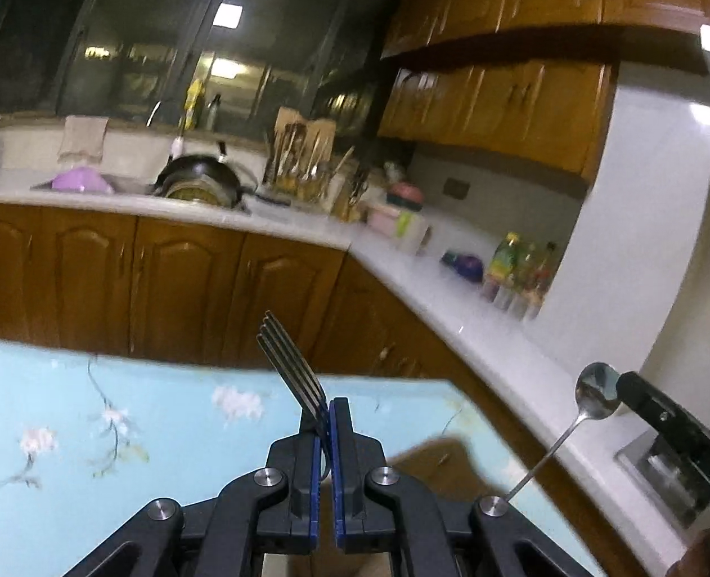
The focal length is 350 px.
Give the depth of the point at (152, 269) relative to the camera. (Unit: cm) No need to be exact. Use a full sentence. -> The depth of the point at (152, 269) is 97 centimetres.
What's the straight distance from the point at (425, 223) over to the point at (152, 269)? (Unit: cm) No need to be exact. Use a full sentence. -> The distance separating the point at (425, 223) and the point at (152, 269) is roughly 99 centimetres.
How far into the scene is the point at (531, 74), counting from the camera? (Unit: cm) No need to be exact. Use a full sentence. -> The camera is separated from the point at (531, 74) by 85 centimetres.
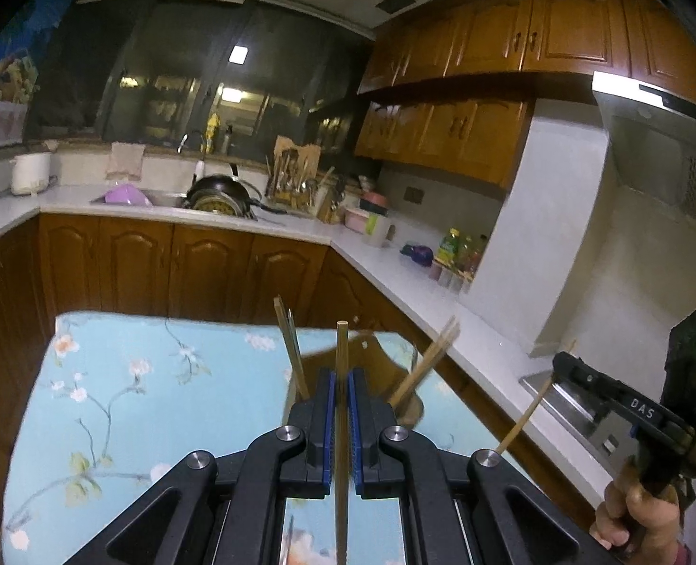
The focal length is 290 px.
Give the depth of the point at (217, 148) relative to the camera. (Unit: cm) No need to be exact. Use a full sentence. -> The depth of the point at (217, 148) is 147 centimetres.
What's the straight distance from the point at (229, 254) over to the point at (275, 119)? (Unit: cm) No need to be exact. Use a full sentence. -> The distance separating the point at (229, 254) and the point at (275, 119) is roughly 102 centimetres.
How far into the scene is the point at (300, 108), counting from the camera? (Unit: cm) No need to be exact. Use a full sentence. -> The camera is separated from the point at (300, 108) by 166 centimetres.
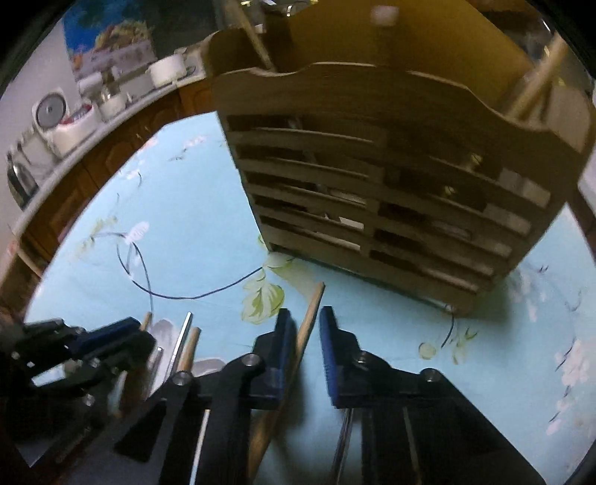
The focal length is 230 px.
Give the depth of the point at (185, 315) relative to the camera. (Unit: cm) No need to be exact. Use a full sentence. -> The depth of the point at (185, 315) is 14 centimetres.
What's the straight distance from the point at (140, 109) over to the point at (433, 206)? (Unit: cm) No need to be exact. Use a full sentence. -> The distance separating the point at (140, 109) and the point at (433, 206) is roughly 128 centimetres.
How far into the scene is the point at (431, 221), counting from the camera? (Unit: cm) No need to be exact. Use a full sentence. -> The camera is separated from the point at (431, 221) by 9 centimetres.
